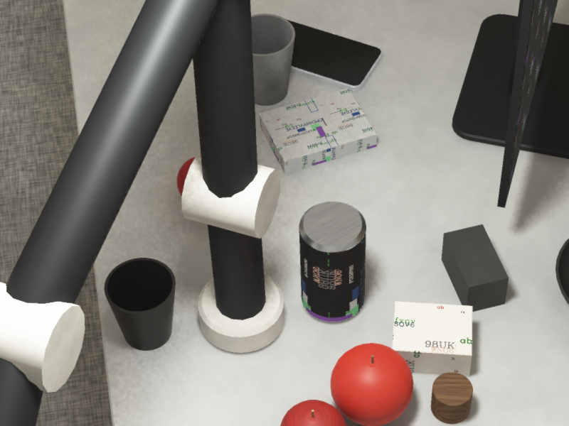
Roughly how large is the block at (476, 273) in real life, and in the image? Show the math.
Physical span ≈ 8.8 cm
Edge pixels: (457, 230), (492, 307)
Span in pixels = sqrt((492 - 457)^2 + (307 - 230)^2) = 85 px
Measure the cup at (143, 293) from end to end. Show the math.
Physical span ≈ 9.4 cm
Edge pixels: (128, 260), (165, 342)
Span in pixels = sqrt((165 - 128)^2 + (342 - 260)^2) = 90 px
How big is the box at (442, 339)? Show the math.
Physical span ≈ 7.8 cm
Edge pixels: (392, 336), (472, 341)
Span in pixels = sqrt((472 - 392)^2 + (341 - 336)^2) = 80 px
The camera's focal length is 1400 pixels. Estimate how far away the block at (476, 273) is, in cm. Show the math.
Depth = focal length * physical span / span in pixels = 1400 * 8.8 / 85 = 144.9 cm
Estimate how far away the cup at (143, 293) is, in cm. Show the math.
Depth = focal length * physical span / span in pixels = 1400 * 9.4 / 90 = 146.2 cm
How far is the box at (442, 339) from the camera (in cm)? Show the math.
Depth = focal length * physical span / span in pixels = 1400 * 7.8 / 80 = 136.5 cm
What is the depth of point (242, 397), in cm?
139.5
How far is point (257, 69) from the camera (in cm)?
161.2
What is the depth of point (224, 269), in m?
1.358
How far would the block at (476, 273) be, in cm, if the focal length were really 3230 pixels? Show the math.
Depth = focal length * physical span / span in pixels = 3230 * 8.8 / 85 = 334.4 cm
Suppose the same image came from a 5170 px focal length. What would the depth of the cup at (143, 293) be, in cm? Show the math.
Depth = focal length * physical span / span in pixels = 5170 * 9.4 / 90 = 540.0 cm
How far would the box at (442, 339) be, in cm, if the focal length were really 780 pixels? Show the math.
Depth = focal length * physical span / span in pixels = 780 * 7.8 / 80 = 76.0 cm
